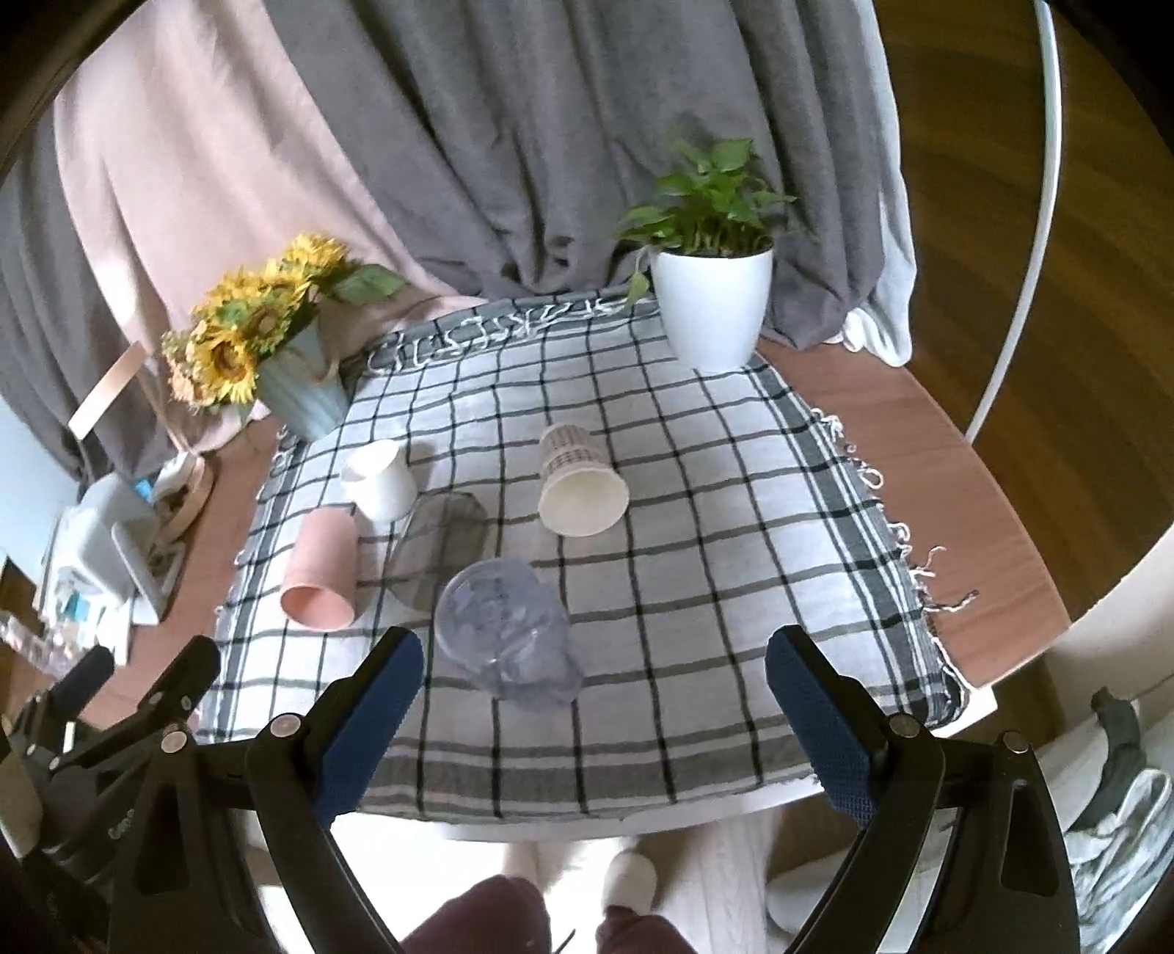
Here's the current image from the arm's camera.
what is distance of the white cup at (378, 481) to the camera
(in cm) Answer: 39.4 cm.
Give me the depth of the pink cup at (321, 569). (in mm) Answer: 335 mm.
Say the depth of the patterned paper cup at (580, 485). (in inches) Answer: 14.3 in.
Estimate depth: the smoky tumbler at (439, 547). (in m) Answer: 0.408 m.
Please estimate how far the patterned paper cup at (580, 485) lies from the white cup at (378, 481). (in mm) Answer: 195 mm.
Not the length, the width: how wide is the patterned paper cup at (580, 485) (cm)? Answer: 6.8 cm.
